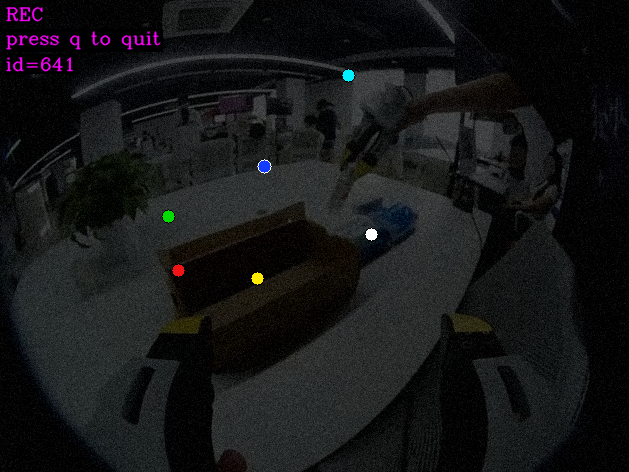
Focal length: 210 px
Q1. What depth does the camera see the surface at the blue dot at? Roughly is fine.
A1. Approximately 288 cm

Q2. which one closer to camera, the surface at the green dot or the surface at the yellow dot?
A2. The surface at the yellow dot

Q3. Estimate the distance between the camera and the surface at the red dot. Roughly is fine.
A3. Approximately 27 cm

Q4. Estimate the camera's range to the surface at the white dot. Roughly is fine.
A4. Approximately 43 cm

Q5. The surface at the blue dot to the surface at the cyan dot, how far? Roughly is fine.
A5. Approximately 473 cm

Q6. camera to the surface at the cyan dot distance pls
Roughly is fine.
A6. Approximately 516 cm

